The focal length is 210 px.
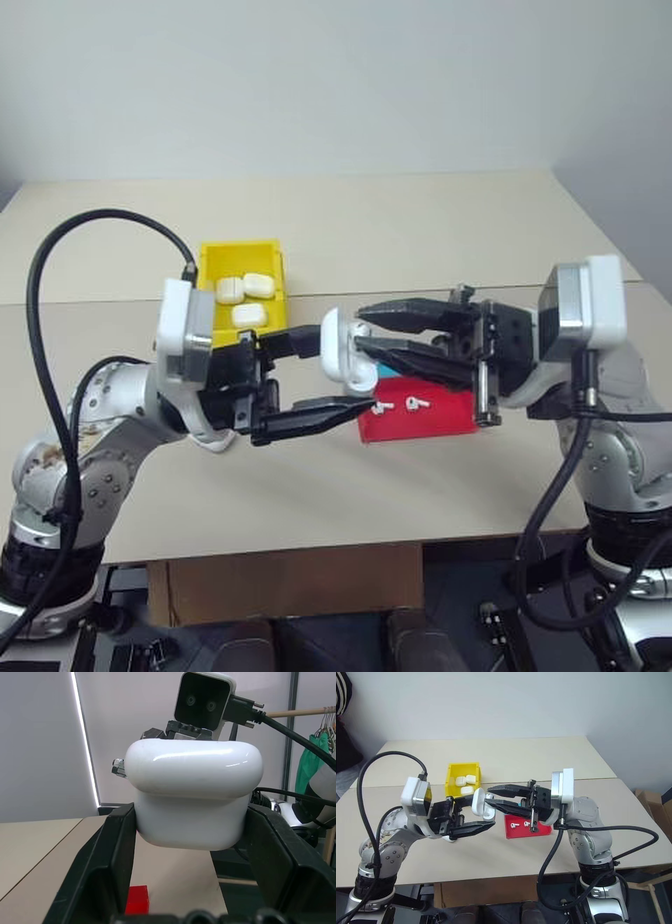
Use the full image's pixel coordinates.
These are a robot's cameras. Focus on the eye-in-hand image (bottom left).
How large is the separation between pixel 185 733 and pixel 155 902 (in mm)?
254

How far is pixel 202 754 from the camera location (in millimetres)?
73

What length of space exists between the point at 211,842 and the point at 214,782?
3.1cm

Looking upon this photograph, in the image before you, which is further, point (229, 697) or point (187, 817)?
point (229, 697)

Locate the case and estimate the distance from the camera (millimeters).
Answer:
(194,798), 81 millimeters

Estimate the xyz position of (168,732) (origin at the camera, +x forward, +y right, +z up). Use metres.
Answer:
(0.175, 0.000, 0.056)

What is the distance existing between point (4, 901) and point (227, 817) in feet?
1.428

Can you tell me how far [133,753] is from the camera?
0.076 metres

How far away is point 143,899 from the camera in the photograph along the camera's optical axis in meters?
0.302

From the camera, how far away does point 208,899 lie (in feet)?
1.008

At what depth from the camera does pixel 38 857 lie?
0.473 meters

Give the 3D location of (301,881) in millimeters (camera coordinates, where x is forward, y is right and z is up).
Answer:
(60, 39, -24)

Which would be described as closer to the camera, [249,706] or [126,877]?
[126,877]

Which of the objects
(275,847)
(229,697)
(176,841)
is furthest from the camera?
(229,697)

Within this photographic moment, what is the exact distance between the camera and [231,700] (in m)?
0.165

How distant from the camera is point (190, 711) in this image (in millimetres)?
171

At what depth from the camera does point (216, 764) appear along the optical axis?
0.235 ft
